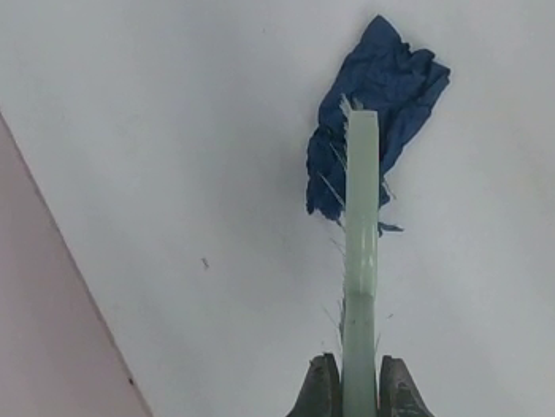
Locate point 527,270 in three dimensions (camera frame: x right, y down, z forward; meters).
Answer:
(0.137, 0.033, 0.324)

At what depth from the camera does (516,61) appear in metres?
0.319

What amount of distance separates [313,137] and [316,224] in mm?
53

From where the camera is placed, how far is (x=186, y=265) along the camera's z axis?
438 millimetres

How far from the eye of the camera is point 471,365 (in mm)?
344

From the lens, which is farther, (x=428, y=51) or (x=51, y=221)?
(x=51, y=221)

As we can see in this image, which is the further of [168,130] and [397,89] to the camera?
[168,130]

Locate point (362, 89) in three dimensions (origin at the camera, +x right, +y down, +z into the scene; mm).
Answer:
(48, -66, 352)

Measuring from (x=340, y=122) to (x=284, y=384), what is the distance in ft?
0.575

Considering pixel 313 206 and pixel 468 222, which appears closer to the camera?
pixel 468 222

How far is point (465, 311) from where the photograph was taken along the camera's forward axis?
344mm

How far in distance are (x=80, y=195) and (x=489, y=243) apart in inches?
11.72

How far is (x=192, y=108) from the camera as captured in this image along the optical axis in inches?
16.63

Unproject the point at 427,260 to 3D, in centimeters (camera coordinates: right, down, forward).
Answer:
(8.7, 3.0, 35.2)

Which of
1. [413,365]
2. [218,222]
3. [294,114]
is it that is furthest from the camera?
[218,222]

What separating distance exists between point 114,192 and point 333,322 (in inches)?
7.29

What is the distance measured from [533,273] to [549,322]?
0.095ft

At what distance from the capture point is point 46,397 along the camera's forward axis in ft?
1.554

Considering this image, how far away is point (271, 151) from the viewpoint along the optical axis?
15.59 inches

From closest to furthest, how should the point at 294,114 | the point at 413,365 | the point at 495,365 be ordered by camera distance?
the point at 495,365
the point at 413,365
the point at 294,114

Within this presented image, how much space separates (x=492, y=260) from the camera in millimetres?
333

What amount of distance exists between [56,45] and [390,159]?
26.3 centimetres

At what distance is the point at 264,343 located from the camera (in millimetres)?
413
